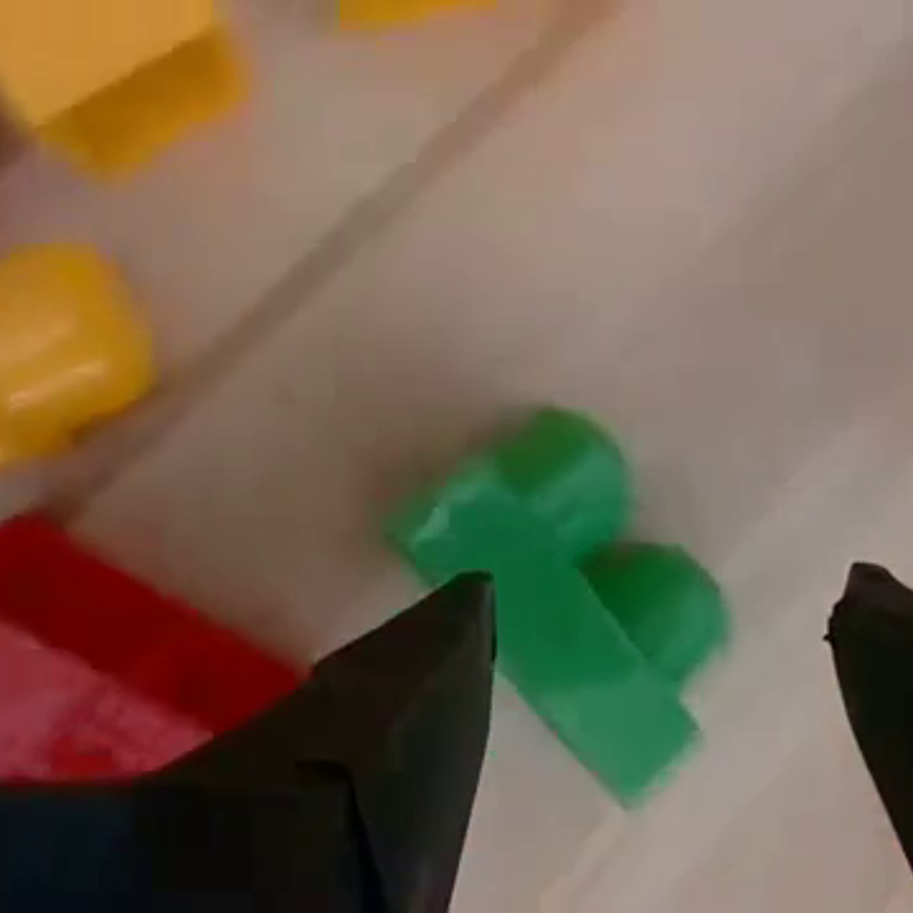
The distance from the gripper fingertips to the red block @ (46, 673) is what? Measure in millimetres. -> approximately 86 millimetres
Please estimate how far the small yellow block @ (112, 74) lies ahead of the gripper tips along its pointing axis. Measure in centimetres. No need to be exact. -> approximately 3 centimetres
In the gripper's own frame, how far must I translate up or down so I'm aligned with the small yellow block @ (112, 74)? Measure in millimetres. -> 66 millimetres up
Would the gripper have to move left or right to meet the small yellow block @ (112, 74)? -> left
